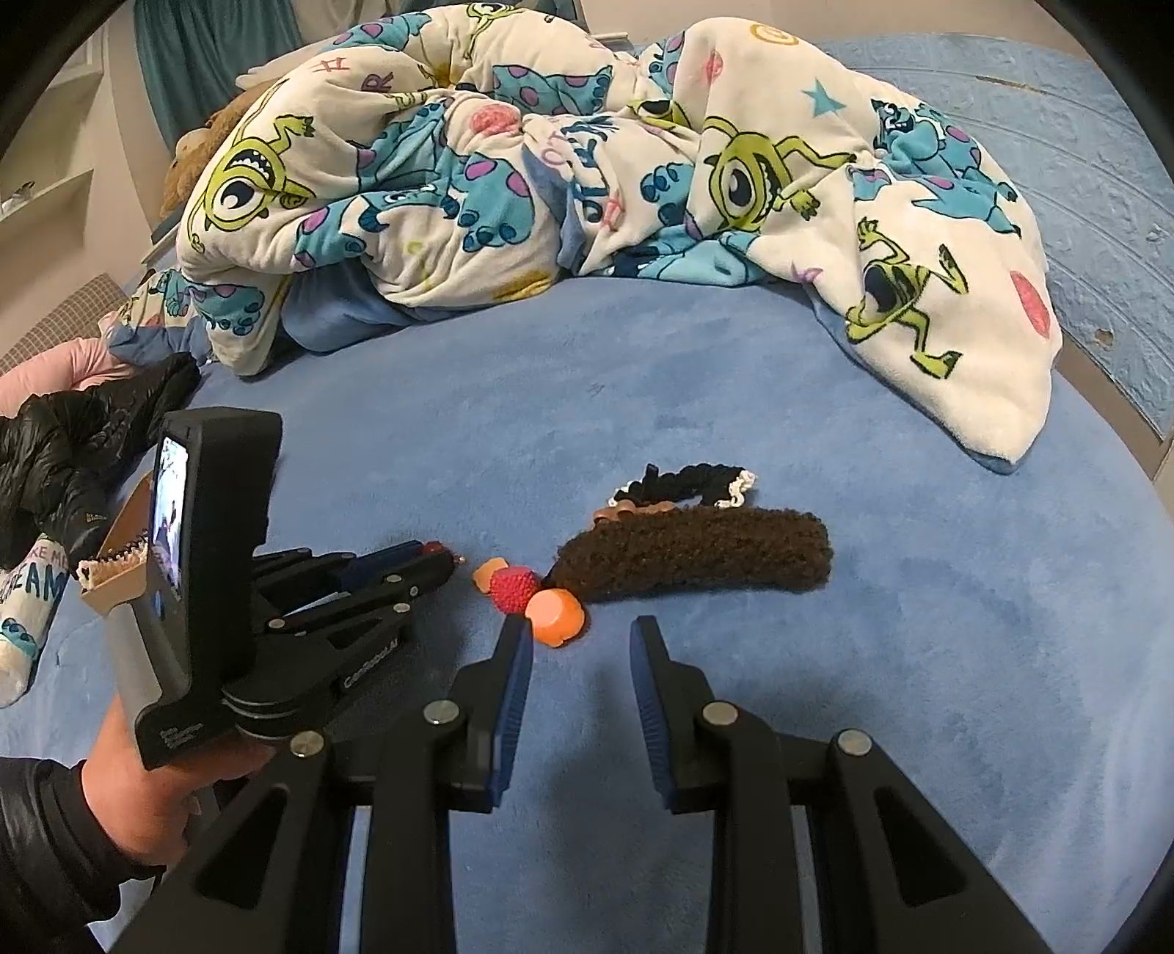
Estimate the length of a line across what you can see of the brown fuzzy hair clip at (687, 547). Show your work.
Actual span ≈ 3.4 cm
Edges: (686, 508), (690, 588)
Span in pixels = √((690 − 686)² + (588 − 508)²) = 80 px
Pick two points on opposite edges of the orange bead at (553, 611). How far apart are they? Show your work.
Actual span ≈ 2.4 cm
Edges: (545, 590), (566, 640)
Span in pixels = √((566 − 545)² + (640 − 590)²) = 54 px
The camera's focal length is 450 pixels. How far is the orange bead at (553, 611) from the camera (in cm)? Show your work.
Distance = focal length × actual span ÷ span in pixels = 450 × 2.4 ÷ 54 = 20.0 cm
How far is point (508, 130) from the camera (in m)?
0.43
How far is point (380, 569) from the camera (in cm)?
20.9
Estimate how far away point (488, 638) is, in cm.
20.8
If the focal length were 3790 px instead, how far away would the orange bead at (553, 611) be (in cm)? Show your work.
Distance = focal length × actual span ÷ span in pixels = 3790 × 2.4 ÷ 54 = 168.4 cm
